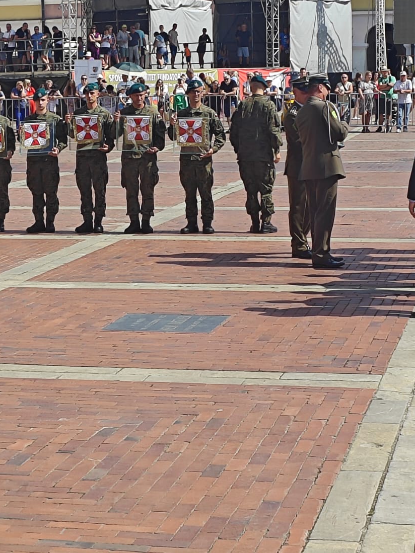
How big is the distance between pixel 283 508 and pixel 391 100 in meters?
31.2

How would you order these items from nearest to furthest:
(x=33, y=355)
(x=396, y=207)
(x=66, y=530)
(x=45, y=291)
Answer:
(x=66, y=530) → (x=33, y=355) → (x=45, y=291) → (x=396, y=207)

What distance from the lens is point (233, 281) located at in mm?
11746

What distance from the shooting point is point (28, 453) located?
6.56 metres

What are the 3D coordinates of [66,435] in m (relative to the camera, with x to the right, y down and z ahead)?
(-0.76, 0.86, 6.86)

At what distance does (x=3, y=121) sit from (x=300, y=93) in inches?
171

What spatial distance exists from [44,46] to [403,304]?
107 ft

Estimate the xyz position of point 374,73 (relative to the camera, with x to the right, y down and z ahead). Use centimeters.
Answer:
(509, -621, 3919)

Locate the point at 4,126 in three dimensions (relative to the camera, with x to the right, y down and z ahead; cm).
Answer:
(-244, -182, 1534)

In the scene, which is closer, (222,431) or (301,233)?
(222,431)

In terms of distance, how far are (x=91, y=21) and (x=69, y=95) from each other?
13477mm

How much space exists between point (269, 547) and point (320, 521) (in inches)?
14.9

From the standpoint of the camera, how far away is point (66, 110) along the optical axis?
1318 inches

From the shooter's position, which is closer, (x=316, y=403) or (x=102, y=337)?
(x=316, y=403)

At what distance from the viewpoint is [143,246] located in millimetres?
14200

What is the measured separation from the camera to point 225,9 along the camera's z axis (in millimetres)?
45400

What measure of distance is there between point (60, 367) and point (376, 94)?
29142mm

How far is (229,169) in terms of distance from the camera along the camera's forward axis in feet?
79.4

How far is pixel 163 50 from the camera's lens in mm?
41290

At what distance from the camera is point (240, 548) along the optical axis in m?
5.23

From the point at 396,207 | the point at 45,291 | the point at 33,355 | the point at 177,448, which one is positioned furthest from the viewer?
the point at 396,207

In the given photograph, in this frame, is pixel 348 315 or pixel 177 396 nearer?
pixel 177 396

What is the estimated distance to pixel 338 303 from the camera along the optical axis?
417 inches
